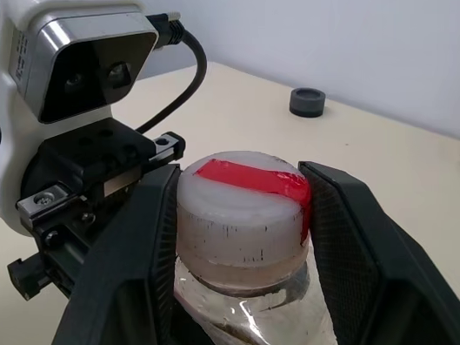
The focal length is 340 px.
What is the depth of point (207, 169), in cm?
10.2
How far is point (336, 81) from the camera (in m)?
0.670
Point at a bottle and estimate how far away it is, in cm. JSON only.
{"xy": [247, 283], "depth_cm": 9.2}
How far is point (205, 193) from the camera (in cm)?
9.2
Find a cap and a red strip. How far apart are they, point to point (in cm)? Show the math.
Cap: pixel (241, 237), depth ≈ 8.4 cm
Red strip: pixel (288, 185), depth ≈ 9.2 cm
Offset across the image ≈ 1.8 cm
Depth offset = 9.2 - 8.4 = 0.8 cm
Distance = sqrt(offset across the image^2 + depth offset^2) = sqrt(1.8^2 + 0.8^2) = 2.0 cm
